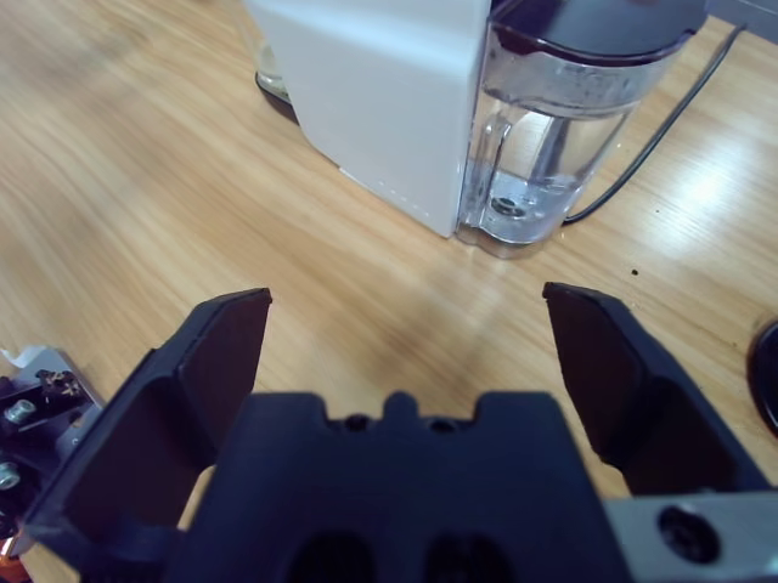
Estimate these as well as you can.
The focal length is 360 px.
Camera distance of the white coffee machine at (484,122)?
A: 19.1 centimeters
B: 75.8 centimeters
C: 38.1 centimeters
A
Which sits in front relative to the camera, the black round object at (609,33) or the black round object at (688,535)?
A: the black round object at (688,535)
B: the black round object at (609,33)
A
